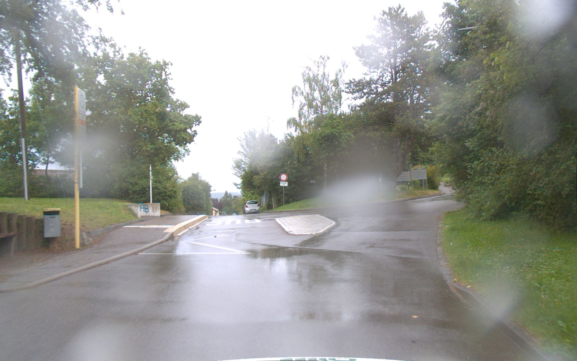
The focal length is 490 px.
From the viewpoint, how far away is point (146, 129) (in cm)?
3075

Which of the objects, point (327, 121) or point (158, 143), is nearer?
point (158, 143)

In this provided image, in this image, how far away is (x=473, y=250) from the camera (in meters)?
9.29

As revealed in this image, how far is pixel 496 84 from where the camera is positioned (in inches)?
362

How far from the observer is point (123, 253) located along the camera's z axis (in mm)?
10117

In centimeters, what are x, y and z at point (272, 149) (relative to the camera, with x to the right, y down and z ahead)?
(-196, -259, 4661)

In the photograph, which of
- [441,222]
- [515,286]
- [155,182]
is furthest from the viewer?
[155,182]

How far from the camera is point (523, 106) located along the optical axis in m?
8.93

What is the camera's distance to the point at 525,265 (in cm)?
696

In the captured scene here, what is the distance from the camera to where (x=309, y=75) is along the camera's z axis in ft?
122

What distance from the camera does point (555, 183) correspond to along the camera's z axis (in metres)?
7.97

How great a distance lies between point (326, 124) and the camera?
107 ft

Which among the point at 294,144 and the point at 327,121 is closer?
the point at 327,121

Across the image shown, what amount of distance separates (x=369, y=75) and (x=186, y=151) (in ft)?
47.7

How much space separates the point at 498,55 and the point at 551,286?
3.78 m

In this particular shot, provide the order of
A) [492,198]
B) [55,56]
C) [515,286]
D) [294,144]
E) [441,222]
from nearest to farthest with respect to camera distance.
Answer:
1. [515,286]
2. [55,56]
3. [492,198]
4. [441,222]
5. [294,144]

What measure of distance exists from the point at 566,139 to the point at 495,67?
173 cm

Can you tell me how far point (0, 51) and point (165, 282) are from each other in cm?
627

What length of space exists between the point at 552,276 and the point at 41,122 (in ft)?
98.6

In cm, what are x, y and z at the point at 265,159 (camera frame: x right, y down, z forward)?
(-235, -151, 4174)

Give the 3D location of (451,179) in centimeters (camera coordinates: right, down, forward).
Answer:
(569, 5, 1748)

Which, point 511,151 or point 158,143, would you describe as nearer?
point 511,151

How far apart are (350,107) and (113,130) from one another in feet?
60.6
